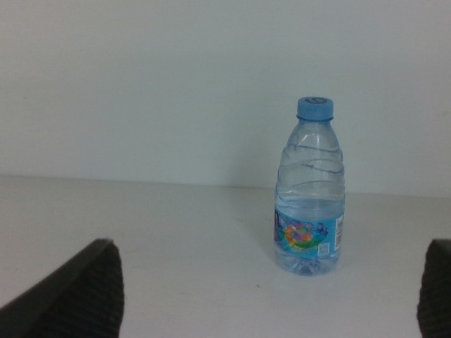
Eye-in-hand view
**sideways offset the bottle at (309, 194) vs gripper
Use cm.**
right: 4.7 centimeters

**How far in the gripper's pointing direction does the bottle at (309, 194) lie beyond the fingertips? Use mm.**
312 millimeters

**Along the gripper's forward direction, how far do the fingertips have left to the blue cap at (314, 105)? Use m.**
0.321 meters

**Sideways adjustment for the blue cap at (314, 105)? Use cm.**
right: 4.9 centimeters

